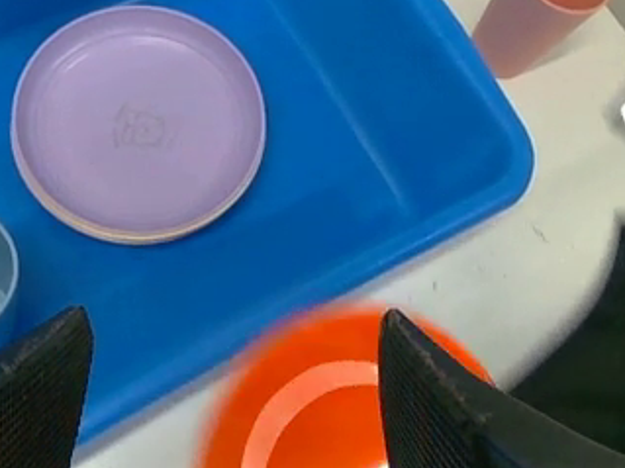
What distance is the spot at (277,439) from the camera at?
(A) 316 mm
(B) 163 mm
(A) 316 mm
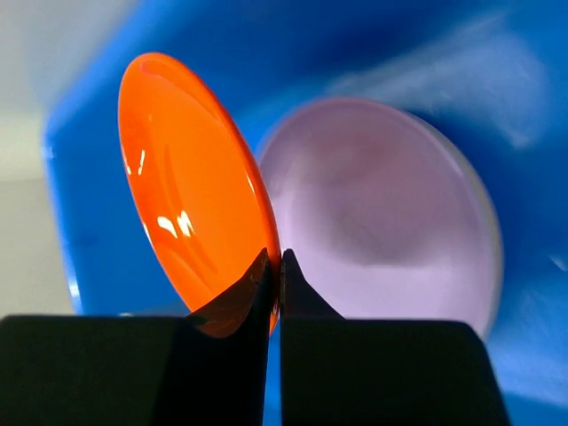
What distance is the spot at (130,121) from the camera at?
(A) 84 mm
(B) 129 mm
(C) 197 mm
(C) 197 mm
